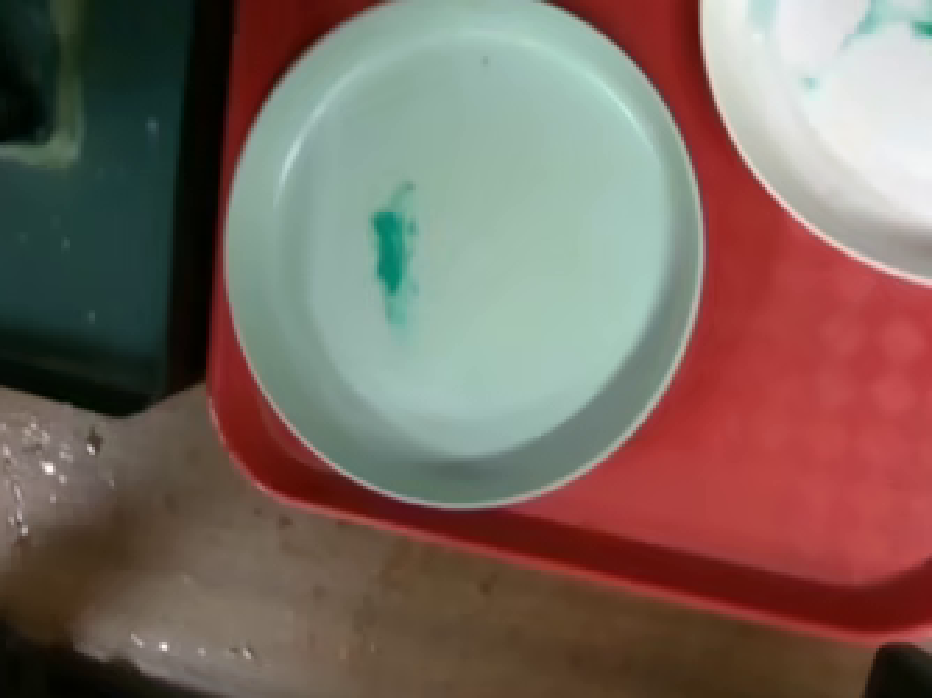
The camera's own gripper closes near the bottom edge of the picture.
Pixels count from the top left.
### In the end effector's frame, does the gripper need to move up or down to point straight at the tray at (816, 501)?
down

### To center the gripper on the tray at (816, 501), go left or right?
right

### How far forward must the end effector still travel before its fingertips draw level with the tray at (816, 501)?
19.0 centimeters

